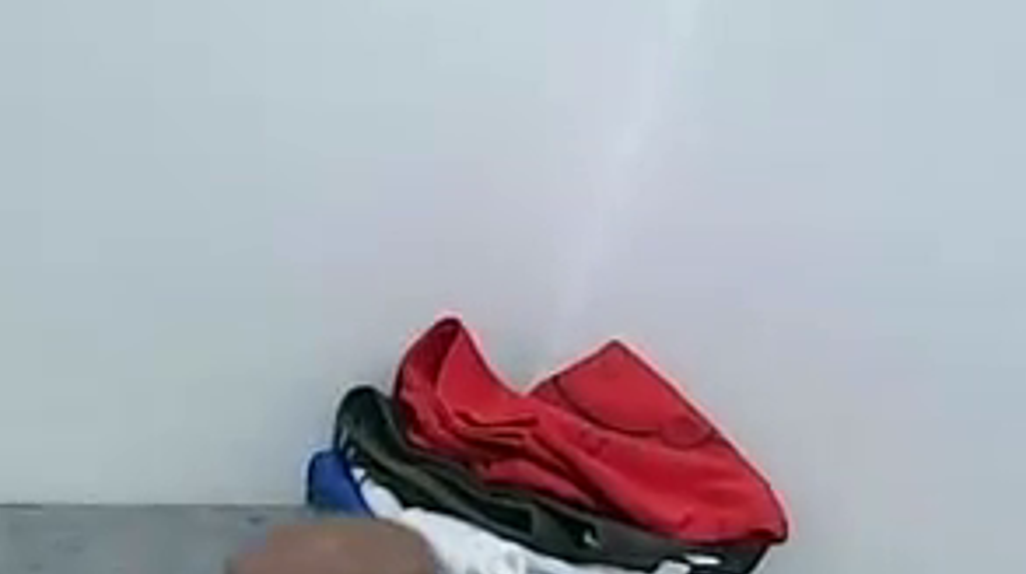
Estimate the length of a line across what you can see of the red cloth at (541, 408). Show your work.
Real size ≈ 18.1 cm
Edge pixels: (400, 367), (759, 473)
Size in the image = sqrt((759 - 400)^2 + (473 - 367)^2) = 374 px
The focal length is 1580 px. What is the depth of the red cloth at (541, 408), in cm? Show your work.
Distance from the camera = focal length * real size / size in the image = 1580 * 18.1 / 374 = 76.5 cm
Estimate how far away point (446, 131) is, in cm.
71.1
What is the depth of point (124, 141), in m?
0.592
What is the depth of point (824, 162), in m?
0.741
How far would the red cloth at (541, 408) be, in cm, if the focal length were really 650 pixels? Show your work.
Distance from the camera = focal length * real size / size in the image = 650 * 18.1 / 374 = 31.5 cm
